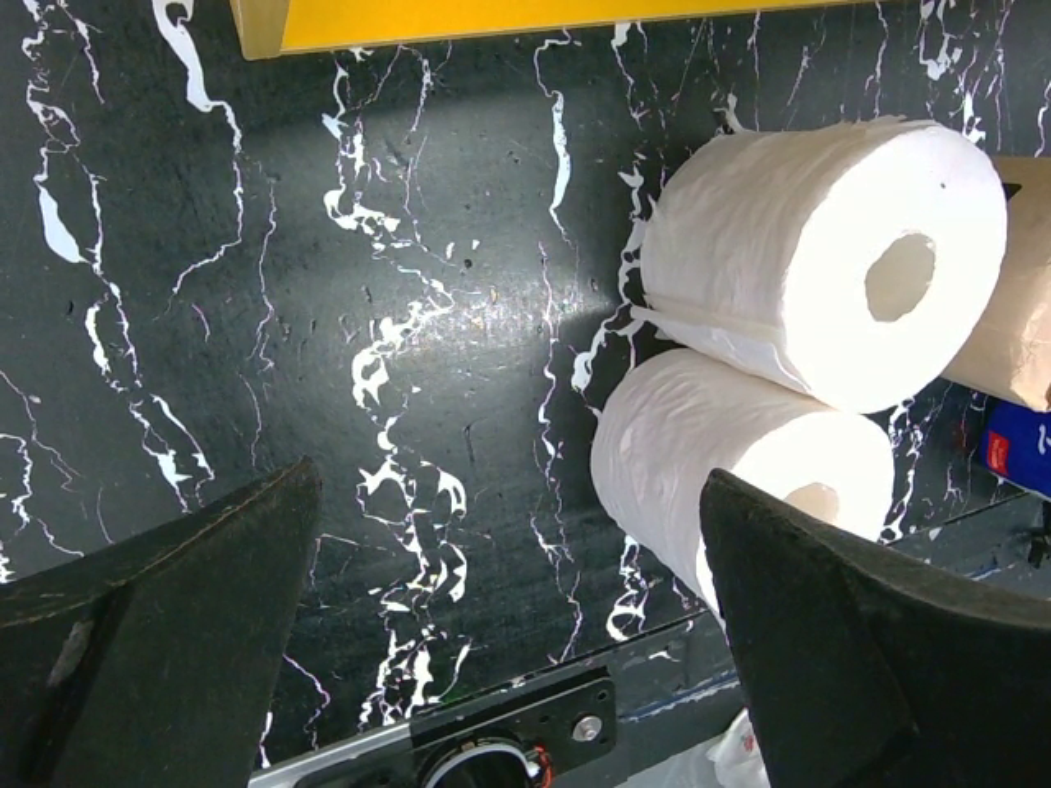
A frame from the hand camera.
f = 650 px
The Euclidean distance from the cream-wrapped roll at (683, 417) to the white roll at (826, 258) measures 91 mm.
Comparing how far the white roll at (826, 258) and the cream-wrapped roll at (683, 417) are from the camera, the farther is the cream-wrapped roll.
The breadth of the white roll at (826, 258) is about 100 mm.
At its longest, the white roll at (826, 258) measures roughly 143 mm.
